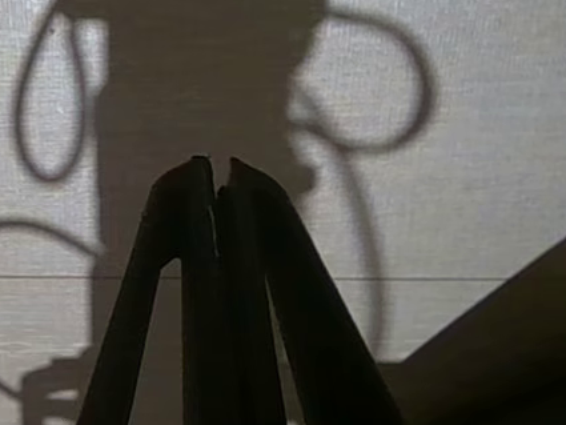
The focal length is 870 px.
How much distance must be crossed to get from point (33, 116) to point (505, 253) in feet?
0.87

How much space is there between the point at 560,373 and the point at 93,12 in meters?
0.33

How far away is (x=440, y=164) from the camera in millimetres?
471

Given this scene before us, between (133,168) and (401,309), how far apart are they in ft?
0.56

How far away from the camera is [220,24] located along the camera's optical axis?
0.43 meters

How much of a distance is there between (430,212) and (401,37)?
0.315 ft

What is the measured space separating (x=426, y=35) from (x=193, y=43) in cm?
11.4

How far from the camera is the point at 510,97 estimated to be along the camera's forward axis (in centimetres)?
46.2

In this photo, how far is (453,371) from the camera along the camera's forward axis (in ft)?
1.71

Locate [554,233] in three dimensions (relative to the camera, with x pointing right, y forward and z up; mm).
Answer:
(143, 495, -12)

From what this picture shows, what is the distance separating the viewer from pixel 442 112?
0.46 metres

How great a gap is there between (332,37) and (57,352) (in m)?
0.23

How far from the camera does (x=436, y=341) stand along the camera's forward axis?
51.3cm

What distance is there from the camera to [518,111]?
0.47 metres

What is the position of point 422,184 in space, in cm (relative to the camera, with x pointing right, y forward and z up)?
(7.1, 47.4, 1.5)

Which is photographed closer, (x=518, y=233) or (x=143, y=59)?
(x=143, y=59)

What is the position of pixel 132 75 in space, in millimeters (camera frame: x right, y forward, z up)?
(-76, 429, 69)

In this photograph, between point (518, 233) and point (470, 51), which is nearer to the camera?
point (470, 51)

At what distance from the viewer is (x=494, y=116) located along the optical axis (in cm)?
46.4

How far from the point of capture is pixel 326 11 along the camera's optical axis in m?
0.43
